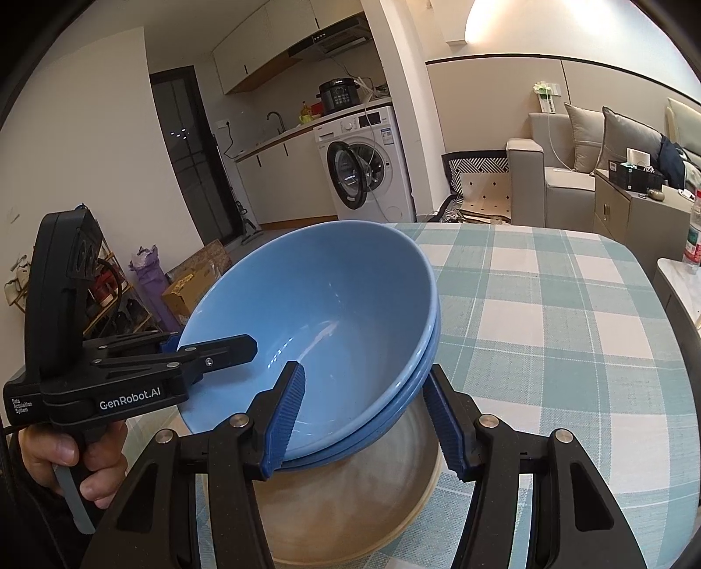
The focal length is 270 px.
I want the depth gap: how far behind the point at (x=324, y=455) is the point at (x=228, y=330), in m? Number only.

0.10

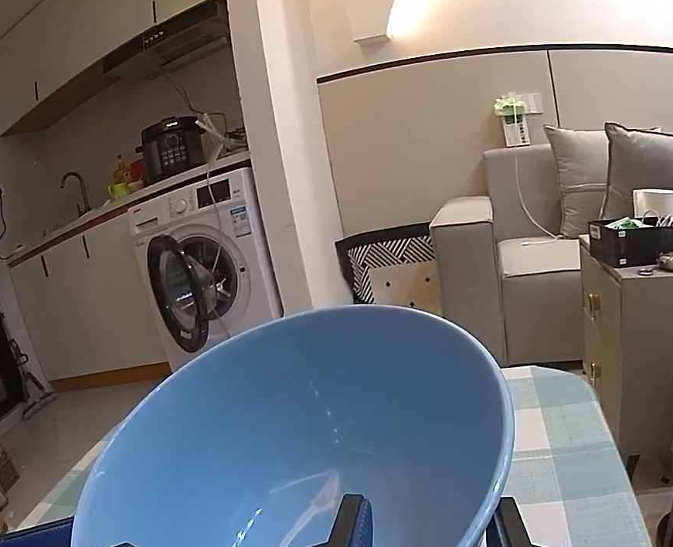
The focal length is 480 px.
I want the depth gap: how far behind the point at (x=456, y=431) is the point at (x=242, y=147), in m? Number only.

1.70

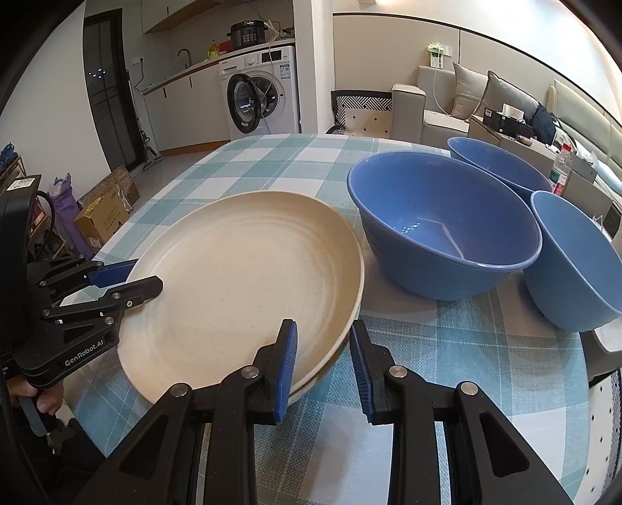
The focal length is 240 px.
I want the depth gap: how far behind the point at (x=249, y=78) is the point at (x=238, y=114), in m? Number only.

0.34

